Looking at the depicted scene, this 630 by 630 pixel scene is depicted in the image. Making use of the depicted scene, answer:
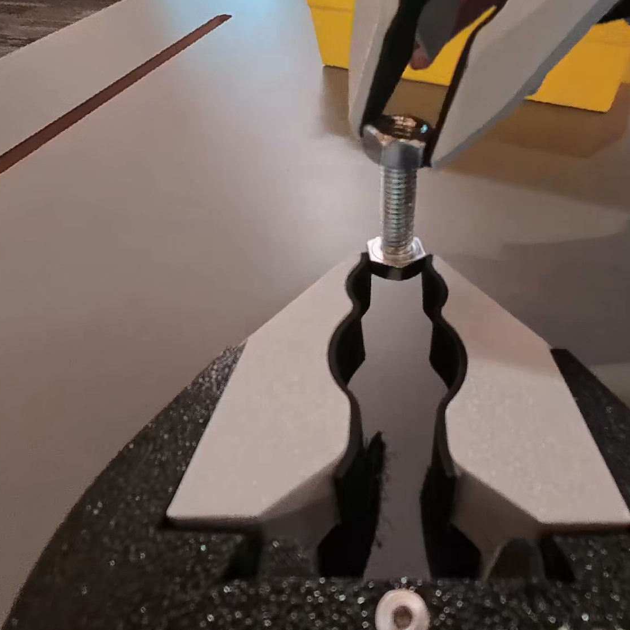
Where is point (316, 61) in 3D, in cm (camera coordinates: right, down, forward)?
(0.8, -25.2, 44.9)

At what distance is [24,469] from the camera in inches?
8.03

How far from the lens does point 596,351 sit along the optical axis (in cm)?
18.9

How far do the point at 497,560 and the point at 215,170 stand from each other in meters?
0.323

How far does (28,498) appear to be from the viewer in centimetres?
19.5

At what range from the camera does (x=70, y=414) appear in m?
0.218

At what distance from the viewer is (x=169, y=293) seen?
25.9 centimetres

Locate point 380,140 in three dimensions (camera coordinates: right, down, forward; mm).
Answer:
(17, -41, 104)

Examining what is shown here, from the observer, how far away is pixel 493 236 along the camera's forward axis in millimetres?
250

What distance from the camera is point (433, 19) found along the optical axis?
134 millimetres

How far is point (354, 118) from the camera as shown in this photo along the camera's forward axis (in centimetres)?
11.3

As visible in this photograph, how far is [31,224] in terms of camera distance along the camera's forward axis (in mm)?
319

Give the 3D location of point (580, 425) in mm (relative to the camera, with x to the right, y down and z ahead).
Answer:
(46, 19, 71)

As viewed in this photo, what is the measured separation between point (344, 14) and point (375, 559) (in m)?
0.412
